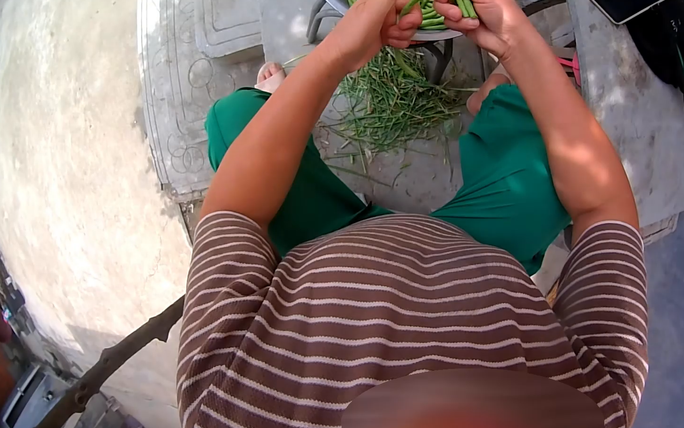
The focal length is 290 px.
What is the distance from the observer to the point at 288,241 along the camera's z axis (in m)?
0.40

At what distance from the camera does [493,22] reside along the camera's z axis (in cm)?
21.6

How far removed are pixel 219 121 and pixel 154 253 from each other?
1.80 meters

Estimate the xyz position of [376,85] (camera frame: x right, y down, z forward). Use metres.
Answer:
(0.090, -0.360, 0.756)

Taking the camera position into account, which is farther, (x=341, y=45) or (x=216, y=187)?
(x=216, y=187)

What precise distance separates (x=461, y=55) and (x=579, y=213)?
66.8 centimetres

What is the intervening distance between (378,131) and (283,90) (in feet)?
1.89

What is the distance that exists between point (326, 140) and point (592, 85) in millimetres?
689

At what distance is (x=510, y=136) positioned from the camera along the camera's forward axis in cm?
38.5

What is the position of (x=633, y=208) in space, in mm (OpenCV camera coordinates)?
(323, -3, 201)

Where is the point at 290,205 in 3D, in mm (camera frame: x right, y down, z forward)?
(-71, -11, 399)

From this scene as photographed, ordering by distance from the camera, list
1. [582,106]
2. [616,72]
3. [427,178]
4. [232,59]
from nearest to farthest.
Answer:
[582,106], [616,72], [427,178], [232,59]

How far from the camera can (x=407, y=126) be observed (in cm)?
79.7

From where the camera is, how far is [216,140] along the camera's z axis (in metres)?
0.34

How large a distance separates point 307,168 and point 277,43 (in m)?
0.55

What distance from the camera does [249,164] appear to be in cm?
29.1

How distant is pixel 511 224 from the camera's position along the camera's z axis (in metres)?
0.37

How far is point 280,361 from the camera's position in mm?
188

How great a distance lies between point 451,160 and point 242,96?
0.67 m

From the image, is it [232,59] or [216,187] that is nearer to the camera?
[216,187]

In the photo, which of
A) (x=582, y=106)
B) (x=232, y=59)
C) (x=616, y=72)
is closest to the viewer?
(x=582, y=106)

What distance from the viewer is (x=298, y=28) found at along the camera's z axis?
0.71 metres
